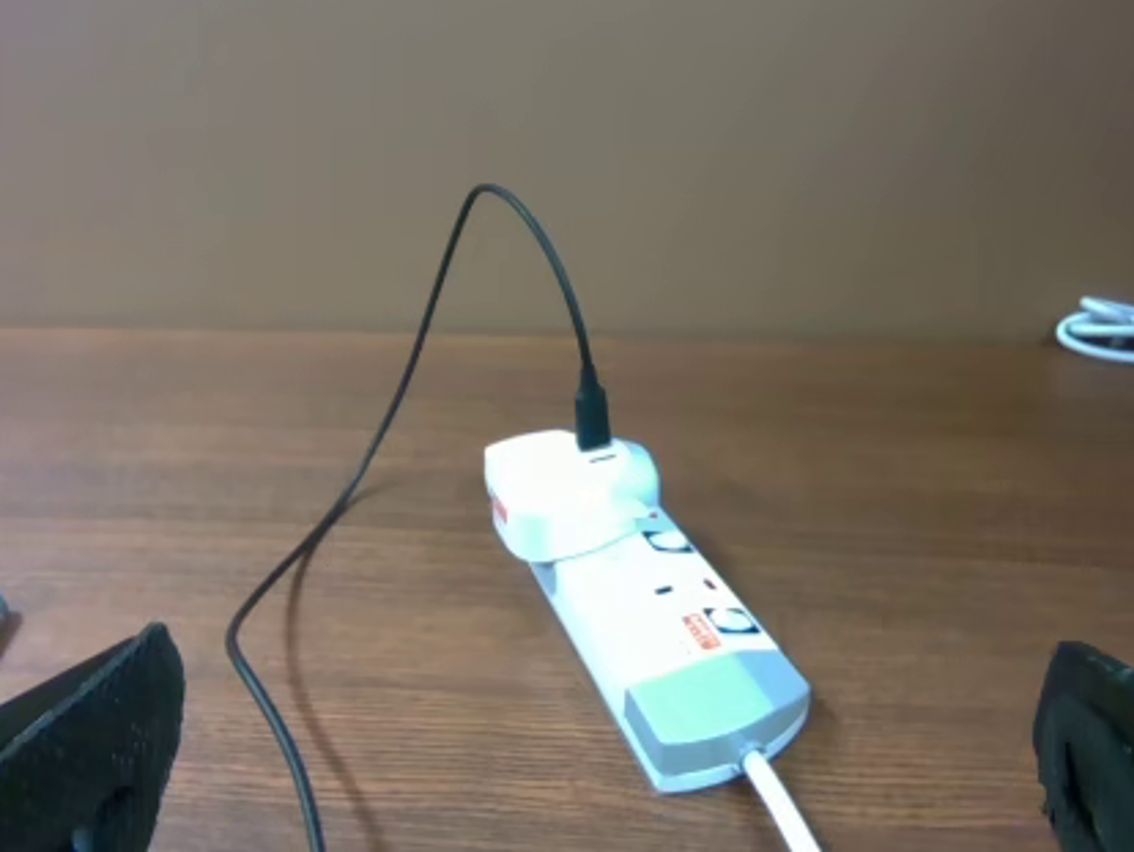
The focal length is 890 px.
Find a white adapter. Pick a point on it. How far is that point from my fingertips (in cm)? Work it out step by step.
Where the fingertips would meet: at (608, 682), depth ≈ 9.5 cm
White adapter: at (562, 494), depth ≈ 36.2 cm
Forward = object depth − fingertip depth = 36.2 − 9.5 = 26.7 cm
Right of the fingertips ≈ -1.9 cm
Down from the fingertips ≈ 2.1 cm
Distance = √(forward² + right² + down²) = √(26.7² + (-1.9)² + 2.1²) = 26.8 cm
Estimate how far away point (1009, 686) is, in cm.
34.2
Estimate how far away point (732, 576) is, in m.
0.400
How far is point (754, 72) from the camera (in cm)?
57.0
